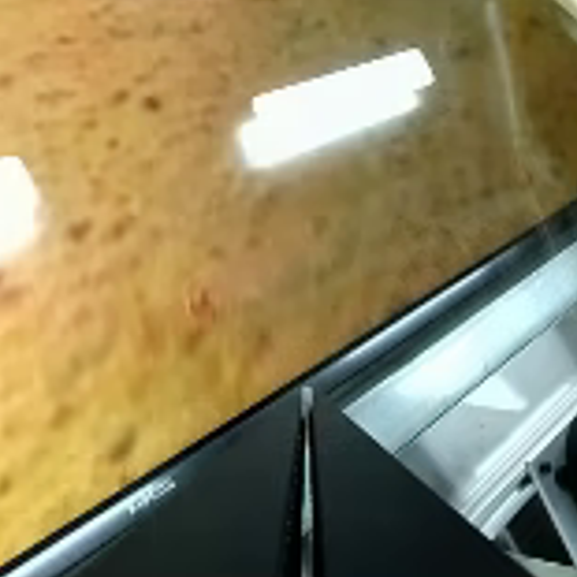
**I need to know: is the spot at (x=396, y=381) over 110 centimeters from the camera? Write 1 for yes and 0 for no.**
0

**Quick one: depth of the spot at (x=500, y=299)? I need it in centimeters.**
63.4 centimeters

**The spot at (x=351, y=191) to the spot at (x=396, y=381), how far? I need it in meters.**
0.132 meters

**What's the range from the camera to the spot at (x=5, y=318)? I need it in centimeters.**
41.4 centimeters

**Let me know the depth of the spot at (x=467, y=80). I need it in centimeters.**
70.7 centimeters

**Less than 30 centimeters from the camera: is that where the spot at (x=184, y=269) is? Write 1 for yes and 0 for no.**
0

